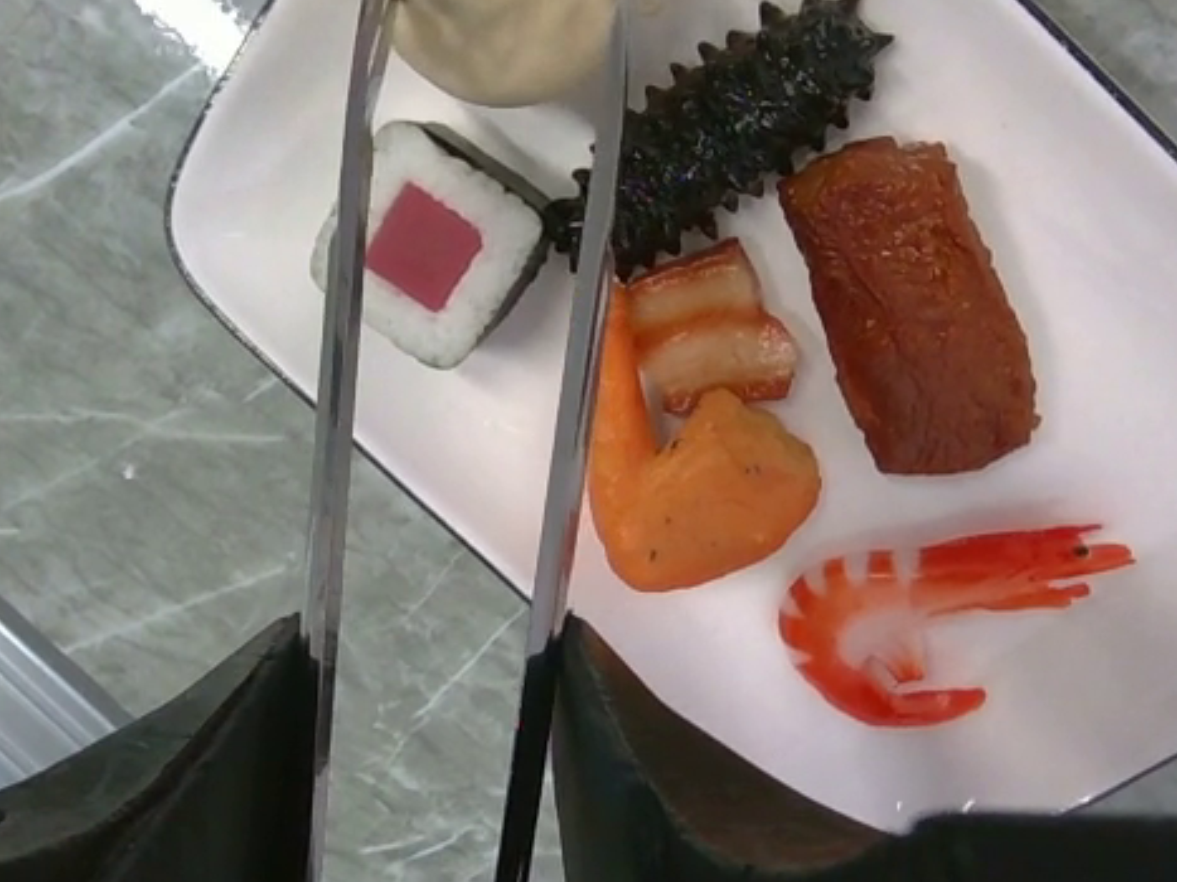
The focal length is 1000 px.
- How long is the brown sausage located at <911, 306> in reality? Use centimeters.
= 7.3
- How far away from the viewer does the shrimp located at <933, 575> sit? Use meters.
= 0.221
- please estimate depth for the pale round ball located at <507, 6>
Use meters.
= 0.174
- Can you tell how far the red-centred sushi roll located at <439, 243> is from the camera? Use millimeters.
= 210
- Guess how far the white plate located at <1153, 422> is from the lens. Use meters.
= 0.203
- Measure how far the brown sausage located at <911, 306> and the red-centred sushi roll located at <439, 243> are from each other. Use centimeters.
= 9.7
